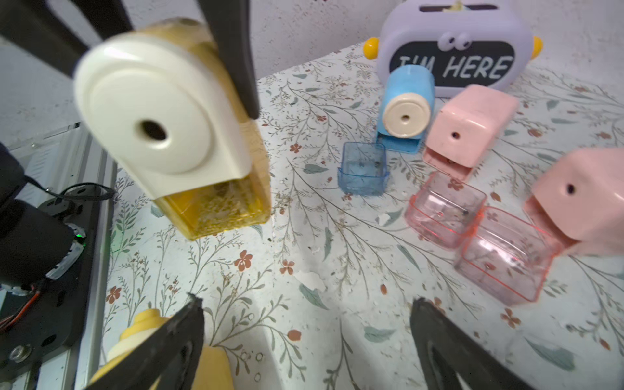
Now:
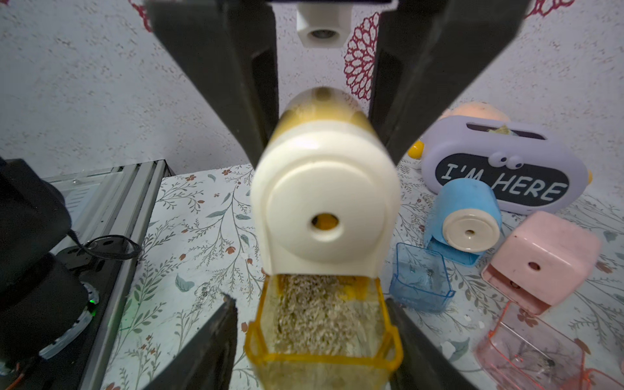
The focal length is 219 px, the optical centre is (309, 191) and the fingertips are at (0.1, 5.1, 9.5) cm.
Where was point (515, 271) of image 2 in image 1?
[442, 144]
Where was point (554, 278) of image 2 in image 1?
[470, 142]
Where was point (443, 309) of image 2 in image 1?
[383, 190]
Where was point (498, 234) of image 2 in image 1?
[428, 113]
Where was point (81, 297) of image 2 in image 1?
[67, 232]
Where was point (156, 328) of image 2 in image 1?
[141, 246]
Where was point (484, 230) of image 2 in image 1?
[416, 113]
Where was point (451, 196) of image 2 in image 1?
[390, 86]
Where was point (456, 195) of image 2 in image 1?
[394, 84]
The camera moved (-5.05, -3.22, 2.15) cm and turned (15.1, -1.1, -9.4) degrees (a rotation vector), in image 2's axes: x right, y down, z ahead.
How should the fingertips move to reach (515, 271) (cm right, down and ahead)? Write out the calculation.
Match in image 1: (442, 144)
Lens distortion: small
With the camera's turn undone = (442, 144) rotated by (-15.1, 1.1, 9.4) degrees = (448, 225)
Disparity in x = 448 - 515 = -67 px
Pixels from centre = 448 - 309 = 139 px
Depth = (focal length * move right - pixels from centre * move ahead) / disparity = (219 * (-5.05) - 139 * 2.15) / (-67) = (-1105.95 - 298.85) / (-67) = -1404.8 / (-67) = 21.0 cm
Right of the camera ~ 19.9 cm
Down from the camera ~ 7.2 cm
From the fingertips = (right, down, depth) - fingertips = (19.9, 7.2, 21.0) - (0.1, 5.1, 9.5) = (19.8, 2.1, 11.5) cm
Between the fingers? no
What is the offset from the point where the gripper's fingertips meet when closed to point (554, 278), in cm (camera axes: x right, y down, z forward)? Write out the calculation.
Match in image 1: (470, 142)
Lens distortion: small
With the camera's turn undone = (470, 142) rotated by (-15.1, 1.1, 9.4) degrees = (476, 227)
Disparity in x = 476 - 554 = -78 px
Pixels from centre = 476 - 309 = 167 px
Depth = (focal length * move right - pixels from centre * move ahead) / disparity = (219 * (-5.05) - 167 * 2.15) / (-78) = (-1105.95 - 359.05) / (-78) = -1465 / (-78) = 18.8 cm
Right of the camera ~ 21.2 cm
Down from the camera ~ 7.0 cm
From the fingertips = (right, down, depth) - fingertips = (21.2, 7.0, 18.8) - (0.1, 5.1, 9.5) = (21.1, 1.9, 9.3) cm
Between the fingers? no
